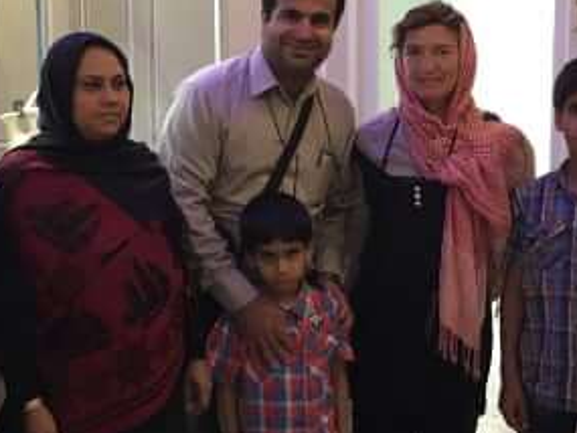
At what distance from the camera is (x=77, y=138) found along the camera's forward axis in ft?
5.64

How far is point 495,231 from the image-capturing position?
2033 millimetres

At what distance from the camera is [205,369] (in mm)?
1944

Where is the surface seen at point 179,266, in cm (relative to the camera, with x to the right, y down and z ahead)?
(-20, 9, 186)

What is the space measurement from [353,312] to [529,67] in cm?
364

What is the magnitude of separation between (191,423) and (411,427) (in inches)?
17.5

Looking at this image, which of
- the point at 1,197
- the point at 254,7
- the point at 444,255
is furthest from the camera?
the point at 254,7

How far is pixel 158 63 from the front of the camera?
4.38 metres

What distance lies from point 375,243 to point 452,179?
20 cm

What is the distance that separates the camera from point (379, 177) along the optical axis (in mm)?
2031

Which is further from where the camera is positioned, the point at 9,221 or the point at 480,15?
the point at 480,15

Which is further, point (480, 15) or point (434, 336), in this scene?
point (480, 15)

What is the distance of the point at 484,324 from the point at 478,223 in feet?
0.70

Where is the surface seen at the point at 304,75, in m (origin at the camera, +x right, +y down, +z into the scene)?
(0.03, -0.28, 2.05)

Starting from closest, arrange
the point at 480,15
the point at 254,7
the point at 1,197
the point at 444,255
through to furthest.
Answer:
the point at 1,197 < the point at 444,255 < the point at 254,7 < the point at 480,15

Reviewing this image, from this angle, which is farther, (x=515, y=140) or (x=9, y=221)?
(x=515, y=140)

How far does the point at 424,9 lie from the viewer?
1967 mm

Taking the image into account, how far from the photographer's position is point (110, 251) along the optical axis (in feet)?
5.61

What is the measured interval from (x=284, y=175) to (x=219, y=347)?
367 mm

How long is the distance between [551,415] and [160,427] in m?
0.78

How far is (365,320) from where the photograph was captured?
2062 millimetres

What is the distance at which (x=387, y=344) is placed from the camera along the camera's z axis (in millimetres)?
2032

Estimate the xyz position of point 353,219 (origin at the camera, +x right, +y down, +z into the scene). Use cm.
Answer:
(13, 1, 214)
